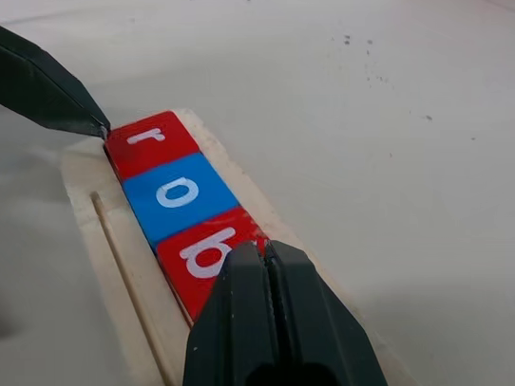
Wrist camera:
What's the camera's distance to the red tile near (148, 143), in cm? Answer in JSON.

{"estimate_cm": 14.3}

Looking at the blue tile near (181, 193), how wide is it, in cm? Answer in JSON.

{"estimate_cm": 3.1}

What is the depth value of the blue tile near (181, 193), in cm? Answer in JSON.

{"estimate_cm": 12.4}

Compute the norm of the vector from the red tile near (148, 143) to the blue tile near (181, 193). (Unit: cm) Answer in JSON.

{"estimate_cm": 3.1}

